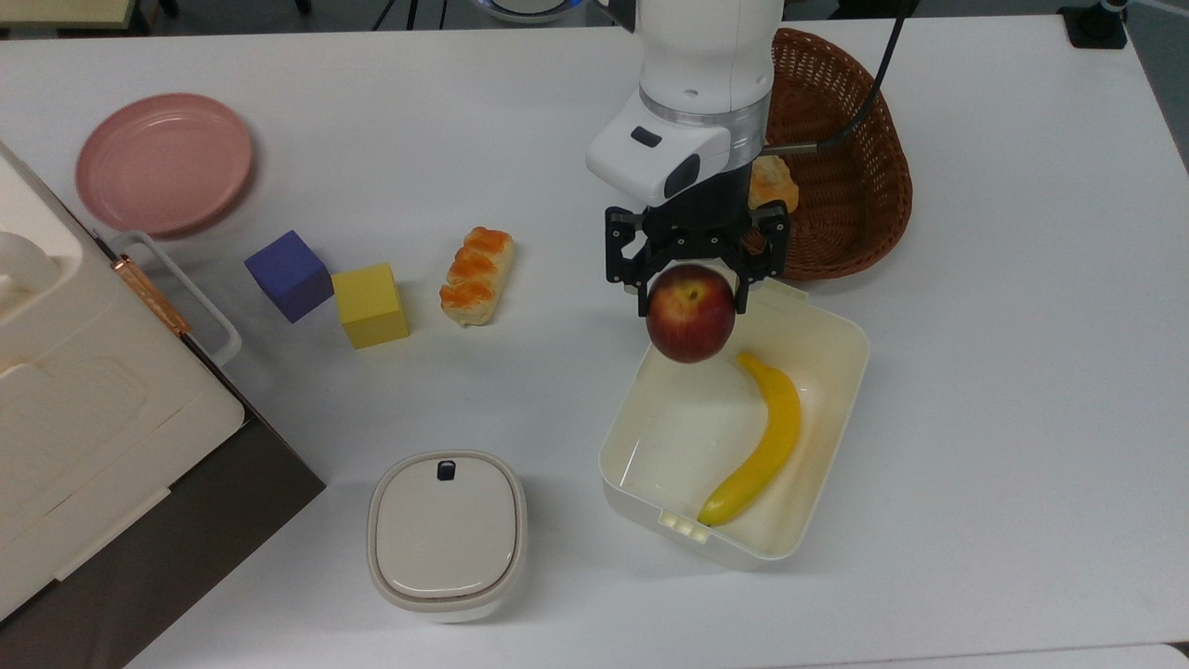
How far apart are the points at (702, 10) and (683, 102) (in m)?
0.062
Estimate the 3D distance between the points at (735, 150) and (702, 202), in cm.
4.9
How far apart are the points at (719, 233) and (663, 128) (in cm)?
12.5
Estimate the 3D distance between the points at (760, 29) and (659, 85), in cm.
7.1
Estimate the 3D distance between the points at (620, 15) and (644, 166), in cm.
10.3
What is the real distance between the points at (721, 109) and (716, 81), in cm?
2.0
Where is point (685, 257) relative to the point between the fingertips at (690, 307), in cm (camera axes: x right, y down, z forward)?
-1.1, -3.7, -5.7
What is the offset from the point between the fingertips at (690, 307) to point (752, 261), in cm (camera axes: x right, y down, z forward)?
4.6, -3.6, -3.8
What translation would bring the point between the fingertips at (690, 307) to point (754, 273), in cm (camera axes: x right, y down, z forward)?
4.6, -2.5, -4.6
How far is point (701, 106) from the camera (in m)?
0.514
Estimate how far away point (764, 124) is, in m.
0.549
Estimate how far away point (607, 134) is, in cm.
53.8
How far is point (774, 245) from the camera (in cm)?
64.0
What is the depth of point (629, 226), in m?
0.635
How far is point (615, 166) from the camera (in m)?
0.525
